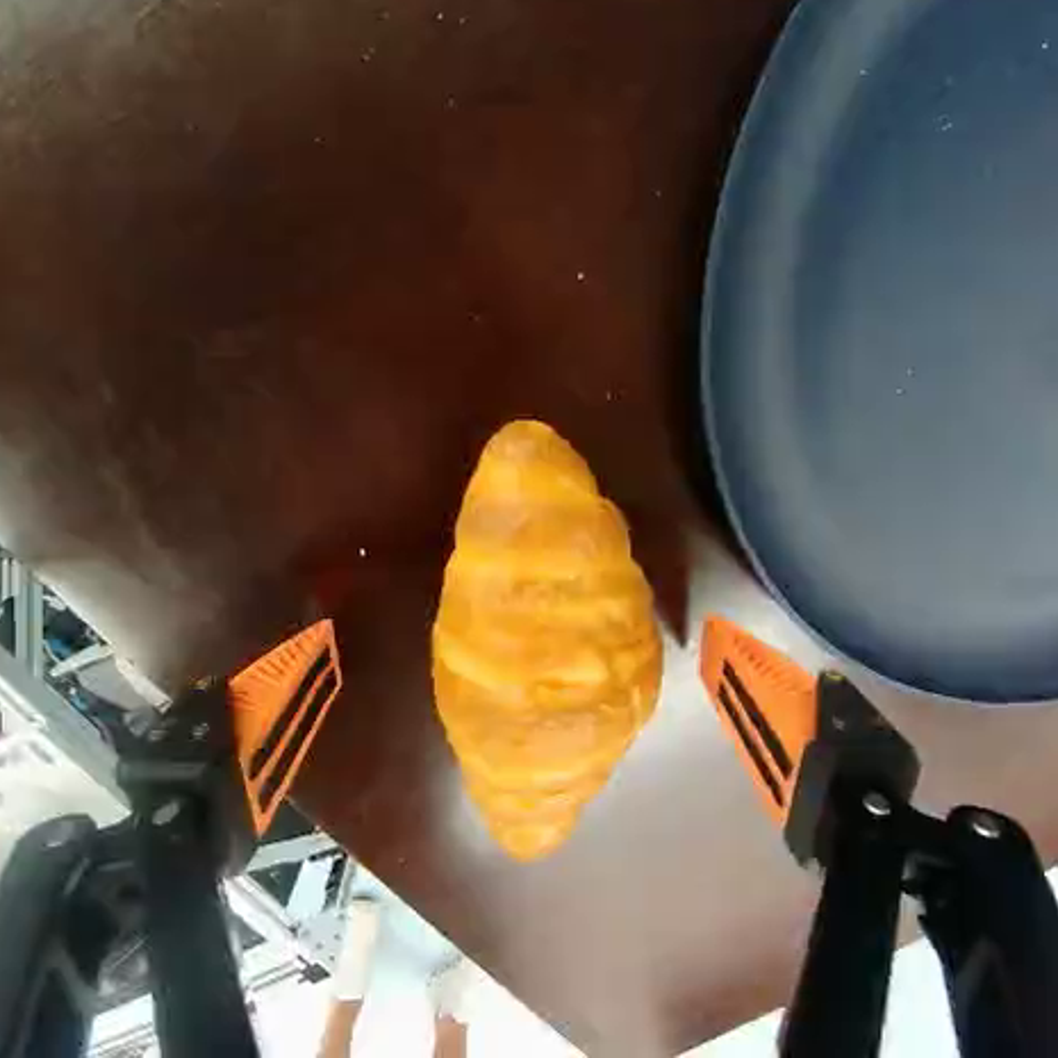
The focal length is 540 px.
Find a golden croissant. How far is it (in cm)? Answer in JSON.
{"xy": [547, 642], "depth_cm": 14.1}
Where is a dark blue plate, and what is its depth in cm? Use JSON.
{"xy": [965, 351], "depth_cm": 16.2}
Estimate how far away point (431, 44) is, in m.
0.133
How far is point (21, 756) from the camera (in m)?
0.421
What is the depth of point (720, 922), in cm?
24.1
